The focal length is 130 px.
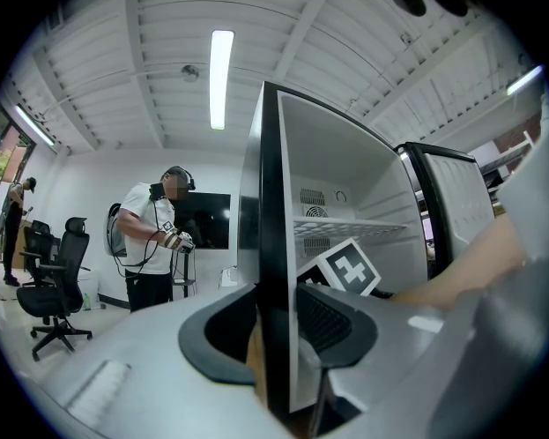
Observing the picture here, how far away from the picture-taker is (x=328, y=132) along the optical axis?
236mm

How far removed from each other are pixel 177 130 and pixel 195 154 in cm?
54.1

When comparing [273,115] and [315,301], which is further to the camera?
[273,115]

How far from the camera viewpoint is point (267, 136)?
0.417 ft

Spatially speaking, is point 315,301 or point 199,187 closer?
point 315,301

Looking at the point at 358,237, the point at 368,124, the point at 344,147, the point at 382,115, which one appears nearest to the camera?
the point at 344,147

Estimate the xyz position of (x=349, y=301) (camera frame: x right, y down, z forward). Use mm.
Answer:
(40, 44, 60)

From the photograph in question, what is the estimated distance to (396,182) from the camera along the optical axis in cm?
28.9

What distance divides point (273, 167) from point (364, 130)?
0.262 m

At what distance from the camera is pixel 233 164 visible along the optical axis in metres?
2.290

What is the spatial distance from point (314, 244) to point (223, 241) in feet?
4.999

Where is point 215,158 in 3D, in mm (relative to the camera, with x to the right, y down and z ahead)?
(-1086, -1130, 2215)

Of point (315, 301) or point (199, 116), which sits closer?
point (315, 301)

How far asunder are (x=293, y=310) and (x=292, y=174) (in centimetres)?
35.2

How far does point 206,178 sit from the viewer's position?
206.9 centimetres

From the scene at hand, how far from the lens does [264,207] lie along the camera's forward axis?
0.346ft

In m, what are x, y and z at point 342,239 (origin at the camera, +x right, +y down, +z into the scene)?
(0.213, 0.062, 0.391)

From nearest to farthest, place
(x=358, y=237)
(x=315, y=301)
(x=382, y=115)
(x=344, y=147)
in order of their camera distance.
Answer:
(x=315, y=301), (x=344, y=147), (x=358, y=237), (x=382, y=115)

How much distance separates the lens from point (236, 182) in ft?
7.250

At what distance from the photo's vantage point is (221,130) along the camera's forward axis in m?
1.914

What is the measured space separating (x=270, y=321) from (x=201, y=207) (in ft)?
6.139

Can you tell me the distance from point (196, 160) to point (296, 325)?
270.3cm

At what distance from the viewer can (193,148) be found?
2145 millimetres
